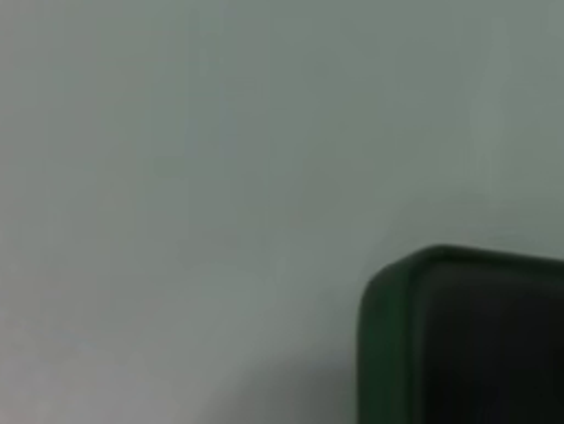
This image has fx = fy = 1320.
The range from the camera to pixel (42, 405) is 19.8 cm.
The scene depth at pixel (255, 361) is 21.1 cm.
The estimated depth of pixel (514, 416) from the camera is 20.6 cm.
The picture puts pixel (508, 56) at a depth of 24.2 cm.
